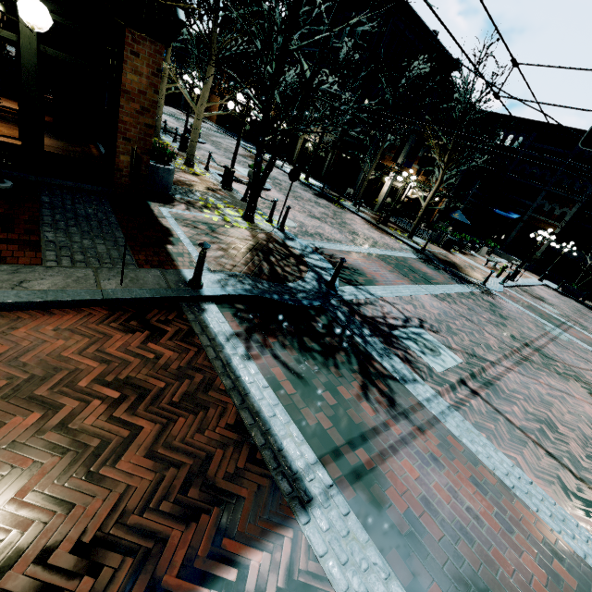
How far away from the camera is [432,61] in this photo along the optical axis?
2753 centimetres

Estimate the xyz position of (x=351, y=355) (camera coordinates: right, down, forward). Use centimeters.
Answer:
(105, 112, 555)

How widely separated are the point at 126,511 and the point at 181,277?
374 cm

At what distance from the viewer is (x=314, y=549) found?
8.79 feet

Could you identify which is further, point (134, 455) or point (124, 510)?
point (134, 455)

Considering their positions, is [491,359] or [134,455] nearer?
[134,455]

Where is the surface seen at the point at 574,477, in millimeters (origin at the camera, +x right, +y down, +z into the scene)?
(4634, 3020, 4918)

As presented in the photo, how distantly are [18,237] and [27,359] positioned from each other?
2.73 metres

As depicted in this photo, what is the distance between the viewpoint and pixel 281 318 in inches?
227

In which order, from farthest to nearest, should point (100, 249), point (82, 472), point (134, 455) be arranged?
point (100, 249)
point (134, 455)
point (82, 472)

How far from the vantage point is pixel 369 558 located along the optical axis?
2787 millimetres

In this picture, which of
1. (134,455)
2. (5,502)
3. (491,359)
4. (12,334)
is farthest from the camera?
(491,359)

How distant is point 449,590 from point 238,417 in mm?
2631

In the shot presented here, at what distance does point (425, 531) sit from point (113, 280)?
5.30 m

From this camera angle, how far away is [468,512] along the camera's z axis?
11.8ft

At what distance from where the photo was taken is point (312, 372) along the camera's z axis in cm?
474

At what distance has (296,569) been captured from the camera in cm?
252

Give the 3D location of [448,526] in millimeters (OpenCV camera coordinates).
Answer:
(1719, 2607, 3344)

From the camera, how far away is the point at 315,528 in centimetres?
283

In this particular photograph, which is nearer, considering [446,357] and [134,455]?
[134,455]

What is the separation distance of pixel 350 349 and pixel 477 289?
1153 cm

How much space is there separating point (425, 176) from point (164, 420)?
26891 mm

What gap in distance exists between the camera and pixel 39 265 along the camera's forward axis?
439cm
